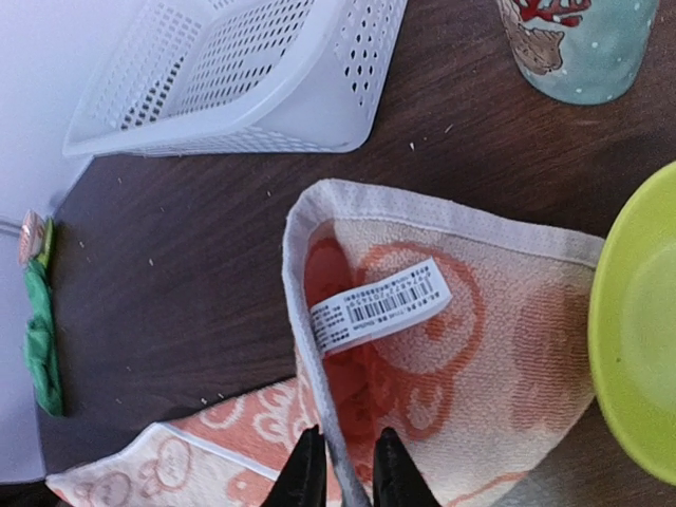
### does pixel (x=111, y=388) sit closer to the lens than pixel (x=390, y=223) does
nope

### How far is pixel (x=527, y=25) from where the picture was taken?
11.7 centimeters

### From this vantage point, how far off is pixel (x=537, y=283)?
13.5 centimeters

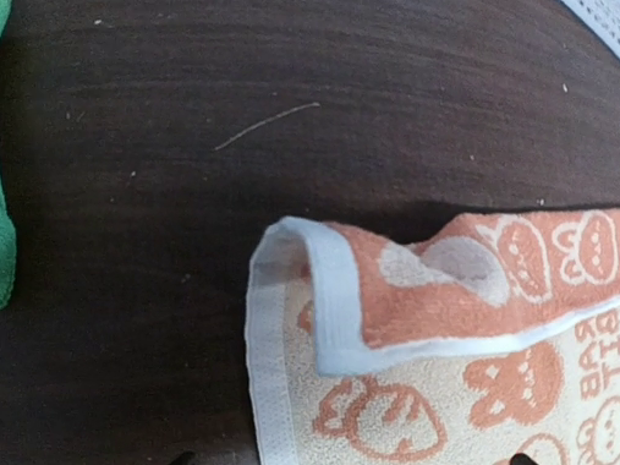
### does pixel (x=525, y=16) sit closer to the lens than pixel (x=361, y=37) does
nope

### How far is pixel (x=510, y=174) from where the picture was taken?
21.6 centimeters

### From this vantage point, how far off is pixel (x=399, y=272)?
11.4 centimeters

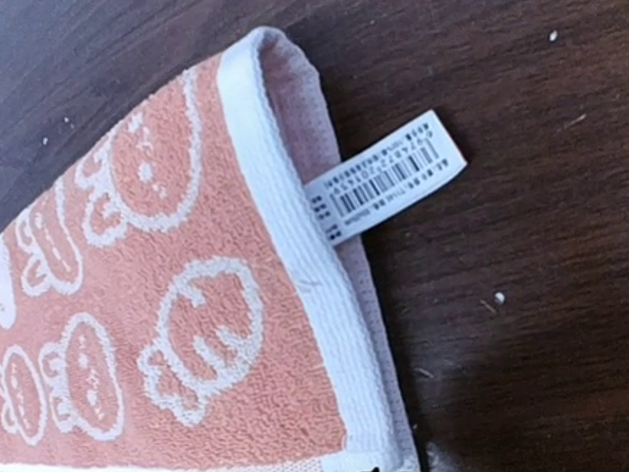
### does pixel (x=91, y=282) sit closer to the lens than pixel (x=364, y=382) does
nope

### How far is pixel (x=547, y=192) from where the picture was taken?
9.4 centimeters

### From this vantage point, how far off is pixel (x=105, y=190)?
14.2 centimeters

